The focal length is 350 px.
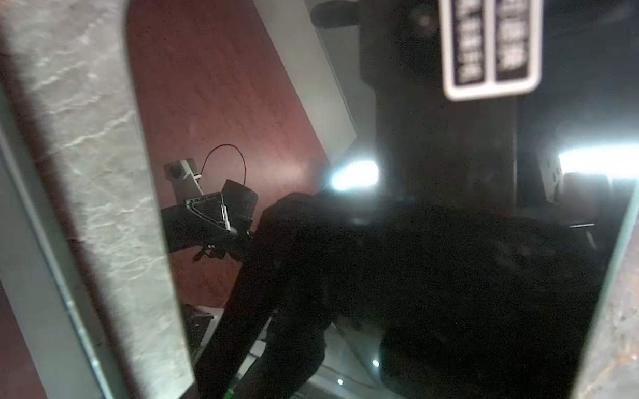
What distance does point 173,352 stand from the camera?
117 millimetres

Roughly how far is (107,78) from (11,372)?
0.085 metres

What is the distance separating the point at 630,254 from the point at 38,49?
0.203 metres

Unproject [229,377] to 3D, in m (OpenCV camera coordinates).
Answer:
(-0.015, 0.029, 0.065)

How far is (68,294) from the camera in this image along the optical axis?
0.112 metres

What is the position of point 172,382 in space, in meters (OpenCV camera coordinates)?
(-0.045, 0.054, 0.117)

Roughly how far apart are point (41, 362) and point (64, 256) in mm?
32

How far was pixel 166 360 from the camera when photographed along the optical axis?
11.7cm

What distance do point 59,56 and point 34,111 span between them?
0.055ft

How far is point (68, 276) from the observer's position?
0.369 feet

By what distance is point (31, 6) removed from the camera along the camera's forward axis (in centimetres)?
10.9

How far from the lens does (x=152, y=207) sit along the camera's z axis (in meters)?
0.113

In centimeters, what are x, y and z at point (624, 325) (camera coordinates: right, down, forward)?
(11.0, 4.3, 11.7)

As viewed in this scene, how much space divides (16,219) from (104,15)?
0.061 meters

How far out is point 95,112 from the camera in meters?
0.111

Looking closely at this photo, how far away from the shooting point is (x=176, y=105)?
110 mm

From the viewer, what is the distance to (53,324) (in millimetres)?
113

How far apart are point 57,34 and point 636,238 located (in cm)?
19.9
